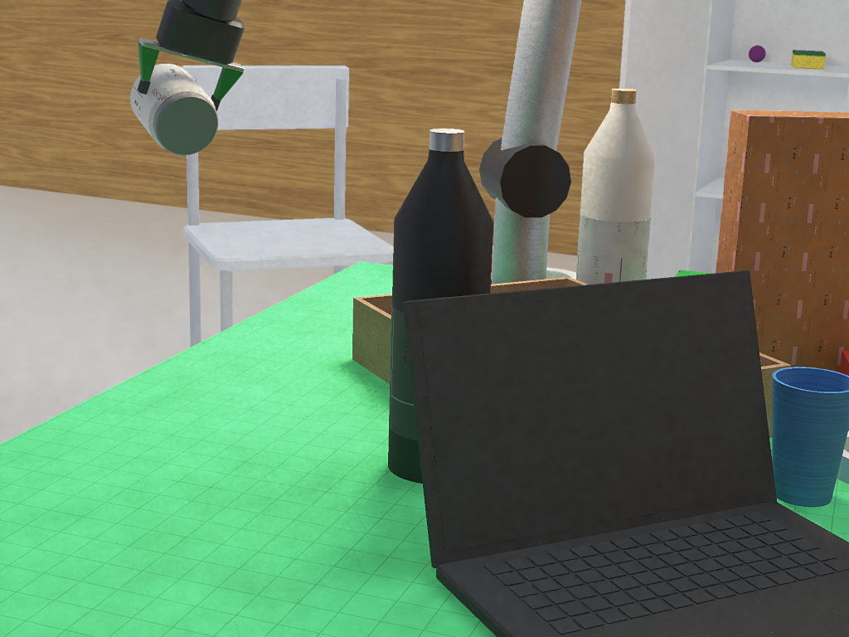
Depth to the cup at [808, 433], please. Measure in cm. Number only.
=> 109
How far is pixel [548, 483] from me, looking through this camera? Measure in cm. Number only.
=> 100
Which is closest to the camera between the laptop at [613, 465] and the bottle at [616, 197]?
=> laptop
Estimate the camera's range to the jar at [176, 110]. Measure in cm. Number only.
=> 150
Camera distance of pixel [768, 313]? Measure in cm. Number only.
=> 139
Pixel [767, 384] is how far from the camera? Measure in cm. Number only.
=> 126
